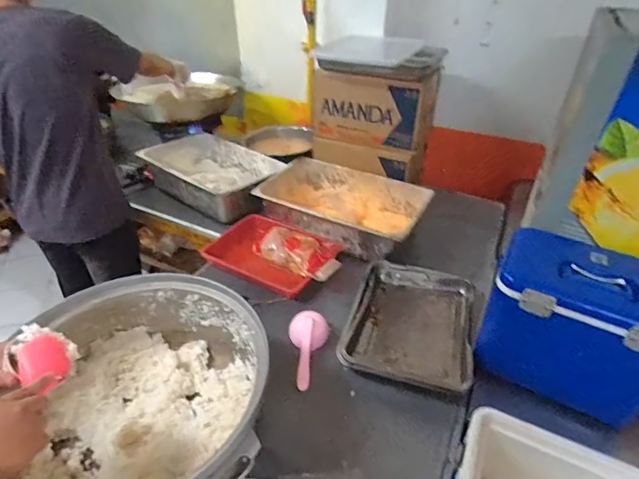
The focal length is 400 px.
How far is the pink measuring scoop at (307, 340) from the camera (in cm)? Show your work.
Endpoints: (324, 317), (297, 388)
Actual size ≈ 17.4 cm
Size in the image = √((324 − 297)² + (388 − 317)²) = 76 px
Depth = focal length × actual size ÷ size in the image = 400 × 17.4 ÷ 76 = 91.6 cm
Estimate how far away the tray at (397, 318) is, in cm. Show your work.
Endpoints: (338, 340), (473, 375)
Actual size ≈ 34.5 cm
Size in the image = √((473 − 338)² + (375 − 340)²) = 139 px
Depth = focal length × actual size ÷ size in the image = 400 × 34.5 ÷ 139 = 99.3 cm
